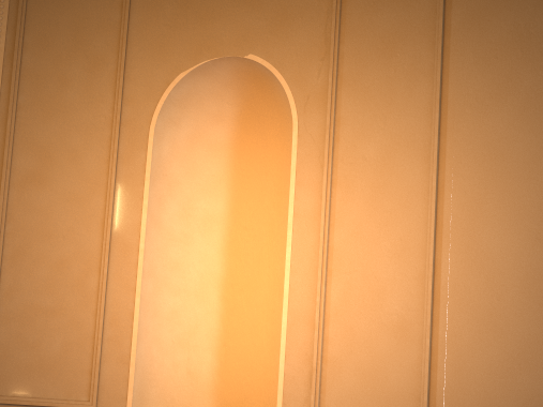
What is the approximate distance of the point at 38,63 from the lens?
603 cm

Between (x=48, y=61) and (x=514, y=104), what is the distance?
292 cm

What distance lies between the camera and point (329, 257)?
5.31m

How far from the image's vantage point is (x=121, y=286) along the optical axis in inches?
224

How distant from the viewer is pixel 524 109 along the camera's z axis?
471cm

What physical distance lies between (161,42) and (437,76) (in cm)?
183

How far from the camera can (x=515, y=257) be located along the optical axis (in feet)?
15.0

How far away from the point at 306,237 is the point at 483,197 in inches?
42.5

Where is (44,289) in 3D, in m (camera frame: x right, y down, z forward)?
(-1.38, 0.52, 5.73)

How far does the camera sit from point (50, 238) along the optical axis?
5.80 metres

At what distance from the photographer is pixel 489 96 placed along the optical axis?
4883mm

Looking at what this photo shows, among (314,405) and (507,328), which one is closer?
(507,328)

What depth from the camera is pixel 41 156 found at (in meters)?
5.90

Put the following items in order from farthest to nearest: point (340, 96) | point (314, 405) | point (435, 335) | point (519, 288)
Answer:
point (340, 96)
point (314, 405)
point (435, 335)
point (519, 288)

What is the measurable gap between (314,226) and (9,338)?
1.97 metres

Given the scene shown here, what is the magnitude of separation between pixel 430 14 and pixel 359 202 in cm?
108

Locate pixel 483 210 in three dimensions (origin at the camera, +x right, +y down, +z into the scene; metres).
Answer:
(1.06, 0.04, 4.77)

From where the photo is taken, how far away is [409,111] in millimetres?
5209

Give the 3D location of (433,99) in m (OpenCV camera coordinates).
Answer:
(0.86, -0.55, 5.13)

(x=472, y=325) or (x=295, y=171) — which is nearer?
(x=472, y=325)

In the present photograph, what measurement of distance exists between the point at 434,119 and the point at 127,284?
2054 mm

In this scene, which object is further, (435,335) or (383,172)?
(383,172)

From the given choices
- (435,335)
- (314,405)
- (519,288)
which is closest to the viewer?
(519,288)
